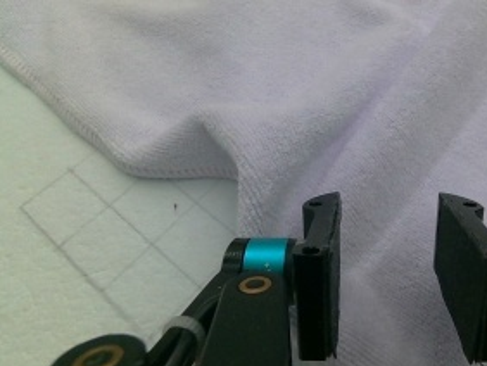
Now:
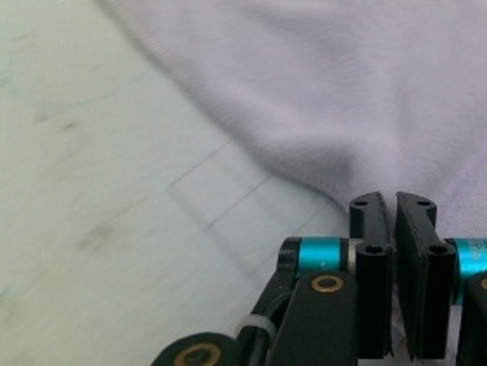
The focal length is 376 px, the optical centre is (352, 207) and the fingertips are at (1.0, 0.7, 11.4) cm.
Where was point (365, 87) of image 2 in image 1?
[233, 88]
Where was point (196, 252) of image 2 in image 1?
[43, 274]
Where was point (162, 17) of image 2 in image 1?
[24, 29]
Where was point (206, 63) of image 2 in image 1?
[68, 74]
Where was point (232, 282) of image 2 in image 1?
[80, 301]
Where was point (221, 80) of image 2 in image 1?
[83, 91]
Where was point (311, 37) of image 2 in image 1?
[180, 39]
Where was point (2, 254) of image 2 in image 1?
out of view
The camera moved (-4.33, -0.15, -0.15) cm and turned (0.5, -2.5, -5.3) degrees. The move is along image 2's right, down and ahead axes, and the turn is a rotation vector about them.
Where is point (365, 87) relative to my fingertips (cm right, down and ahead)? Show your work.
Match in image 1: (233, 88)
Lens distortion: small
With the camera's turn undone = (233, 88) rotated by (-0.5, 2.5, 5.3) degrees = (262, 83)
Parallax in x = 262 - 365 = -103 px
Pixels from centre = 262 - 352 = -90 px
Depth = (focal length * move right - pixels from centre * move ahead) / parallax = (376 * (-4.33) - (-90) * (-0.15)) / (-103) = (-1628.08 - 13.5) / (-103) = -1641.58 / (-103) = 15.9 cm
Right of the camera = (x - centre x) * depth / focal length = (365 - 352) * 15.9 / 376 = 0.5 cm
Down from the camera = (y - centre y) * depth / focal length = (87 - 207) * 15.9 / 376 = -5.1 cm
Offset = (right, down, depth) - fingertips = (0.5, -5.1, 15.9) - (1.0, 0.7, 11.4) = (-0.5, -5.8, 4.5) cm
Between the fingers? no
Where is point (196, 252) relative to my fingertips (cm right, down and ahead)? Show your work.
Match in image 1: (43, 274)
Lens distortion: small
With the camera's turn undone = (43, 274) rotated by (-0.5, 2.5, 5.3) degrees = (64, 248)
Parallax in x = 64 - 196 = -132 px
Pixels from centre = 64 - 352 = -288 px
Depth = (focal length * move right - pixels from centre * move ahead) / parallax = (376 * (-4.33) - (-288) * (-0.15)) / (-132) = (-1628.08 - 43.2) / (-132) = -1671.28 / (-132) = 12.7 cm
Right of the camera = (x - centre x) * depth / focal length = (196 - 352) * 12.7 / 376 = -5.3 cm
Down from the camera = (y - centre y) * depth / focal length = (252 - 207) * 12.7 / 376 = 1.5 cm
Offset = (right, down, depth) - fingertips = (-5.3, 1.5, 12.7) - (1.0, 0.7, 11.4) = (-6.3, 0.8, 1.3) cm
Between the fingers? no
